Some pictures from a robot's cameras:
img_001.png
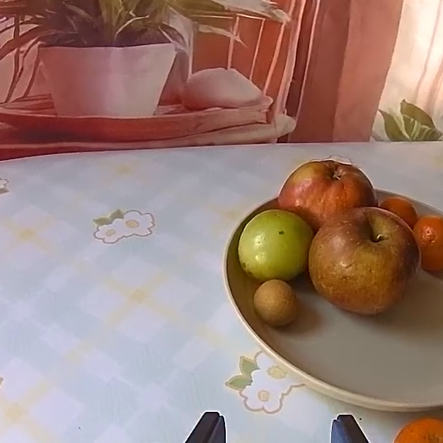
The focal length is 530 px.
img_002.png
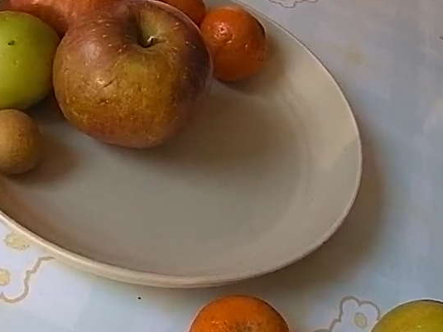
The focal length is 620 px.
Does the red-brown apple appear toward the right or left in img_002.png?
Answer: Left.
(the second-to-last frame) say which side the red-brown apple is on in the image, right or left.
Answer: Right.
